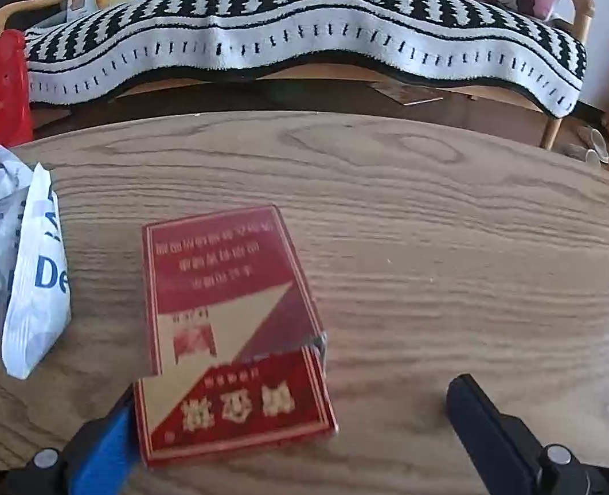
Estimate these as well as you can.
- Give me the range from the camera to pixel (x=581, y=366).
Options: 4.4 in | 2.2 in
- 4.4 in
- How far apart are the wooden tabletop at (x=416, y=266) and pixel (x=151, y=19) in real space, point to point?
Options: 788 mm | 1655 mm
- 788 mm
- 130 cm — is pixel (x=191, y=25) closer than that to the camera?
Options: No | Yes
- Yes
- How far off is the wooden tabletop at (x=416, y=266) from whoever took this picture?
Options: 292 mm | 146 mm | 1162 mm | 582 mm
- 146 mm
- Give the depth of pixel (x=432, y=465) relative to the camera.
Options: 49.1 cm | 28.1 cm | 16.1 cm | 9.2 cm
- 9.2 cm
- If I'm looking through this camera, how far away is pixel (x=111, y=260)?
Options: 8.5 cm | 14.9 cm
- 14.9 cm
